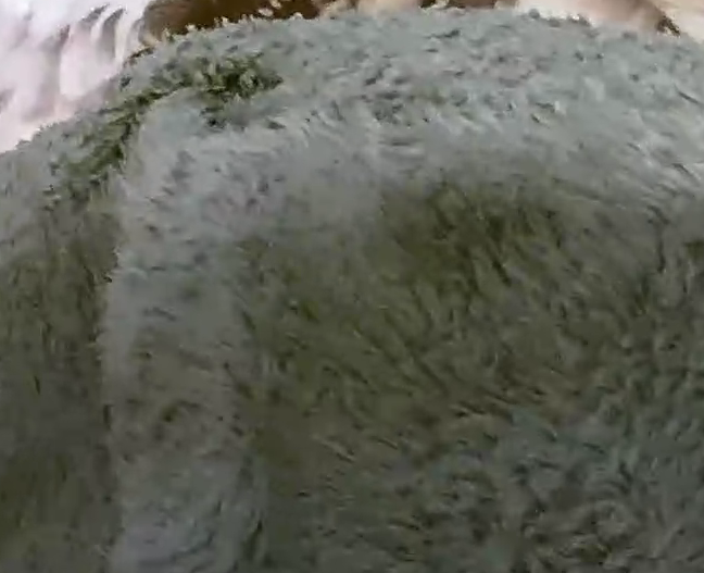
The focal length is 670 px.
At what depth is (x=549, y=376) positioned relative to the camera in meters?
0.130

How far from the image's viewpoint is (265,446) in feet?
0.465

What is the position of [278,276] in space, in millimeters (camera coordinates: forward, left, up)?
(152, 17, 2)

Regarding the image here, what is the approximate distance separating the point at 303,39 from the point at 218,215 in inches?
2.84

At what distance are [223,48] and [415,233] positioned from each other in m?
0.104

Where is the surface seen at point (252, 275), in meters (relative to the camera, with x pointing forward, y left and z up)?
(0.154, 0.023, 0.003)

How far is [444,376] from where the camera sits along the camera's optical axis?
0.136 meters

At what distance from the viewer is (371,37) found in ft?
0.631

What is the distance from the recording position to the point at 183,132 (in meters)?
0.185

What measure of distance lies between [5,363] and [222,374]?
9.9 cm

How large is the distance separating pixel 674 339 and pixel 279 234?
0.090 meters

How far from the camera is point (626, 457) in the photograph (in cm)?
12.1

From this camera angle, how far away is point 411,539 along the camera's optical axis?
0.420 feet

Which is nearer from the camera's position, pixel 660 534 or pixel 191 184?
pixel 660 534

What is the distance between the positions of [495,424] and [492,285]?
0.029 meters

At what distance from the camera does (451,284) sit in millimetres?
141

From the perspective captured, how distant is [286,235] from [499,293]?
5.0 cm

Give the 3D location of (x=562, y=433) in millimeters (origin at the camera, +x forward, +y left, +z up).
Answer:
(126, -42, -28)

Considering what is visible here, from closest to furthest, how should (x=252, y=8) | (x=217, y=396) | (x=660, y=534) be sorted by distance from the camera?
(x=660, y=534) < (x=217, y=396) < (x=252, y=8)

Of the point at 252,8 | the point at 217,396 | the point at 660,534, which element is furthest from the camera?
the point at 252,8

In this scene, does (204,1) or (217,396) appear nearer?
(217,396)

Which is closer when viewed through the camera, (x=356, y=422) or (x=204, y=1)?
(x=356, y=422)

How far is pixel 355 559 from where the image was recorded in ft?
0.426
